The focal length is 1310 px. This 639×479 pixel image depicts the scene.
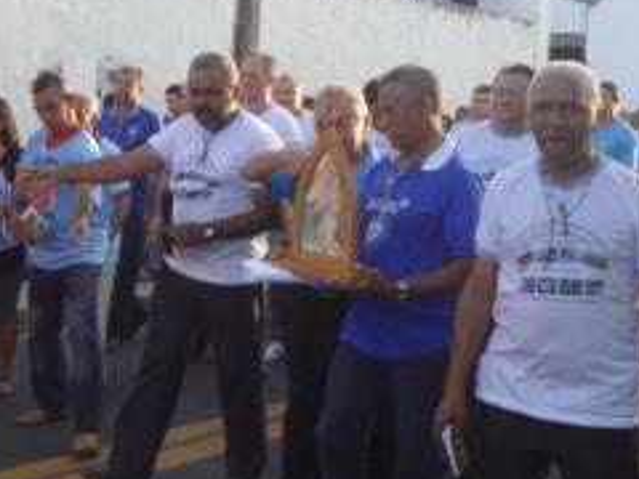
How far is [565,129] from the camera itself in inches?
148

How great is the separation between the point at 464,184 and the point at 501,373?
80 centimetres

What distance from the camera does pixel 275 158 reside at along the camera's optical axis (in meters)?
5.33

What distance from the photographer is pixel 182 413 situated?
710 cm

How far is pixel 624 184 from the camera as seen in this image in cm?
384

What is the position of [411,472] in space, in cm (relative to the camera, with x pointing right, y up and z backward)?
(29, -75, -435)

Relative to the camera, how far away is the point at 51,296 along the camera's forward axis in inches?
264

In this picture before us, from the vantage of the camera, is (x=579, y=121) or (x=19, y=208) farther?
(x=19, y=208)

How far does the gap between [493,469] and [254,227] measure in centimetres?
181

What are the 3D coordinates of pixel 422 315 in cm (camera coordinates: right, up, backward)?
(33, -24, -438)

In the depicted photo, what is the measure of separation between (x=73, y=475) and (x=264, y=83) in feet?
9.91

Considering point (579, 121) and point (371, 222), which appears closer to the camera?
point (579, 121)

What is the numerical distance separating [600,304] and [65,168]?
268 cm

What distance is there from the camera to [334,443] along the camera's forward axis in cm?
449

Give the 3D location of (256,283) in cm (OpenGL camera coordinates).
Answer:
(-27, -18, -555)

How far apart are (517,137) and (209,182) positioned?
2.02m

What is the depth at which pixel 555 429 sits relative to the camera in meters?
3.77

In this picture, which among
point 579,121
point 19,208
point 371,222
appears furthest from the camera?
point 19,208

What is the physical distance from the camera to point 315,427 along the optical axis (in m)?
5.04

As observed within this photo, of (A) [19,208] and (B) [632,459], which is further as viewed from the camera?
(A) [19,208]

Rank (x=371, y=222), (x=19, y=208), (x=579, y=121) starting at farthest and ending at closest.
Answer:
(x=19, y=208), (x=371, y=222), (x=579, y=121)

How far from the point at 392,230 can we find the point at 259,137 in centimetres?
121

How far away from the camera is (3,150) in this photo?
7.07 m
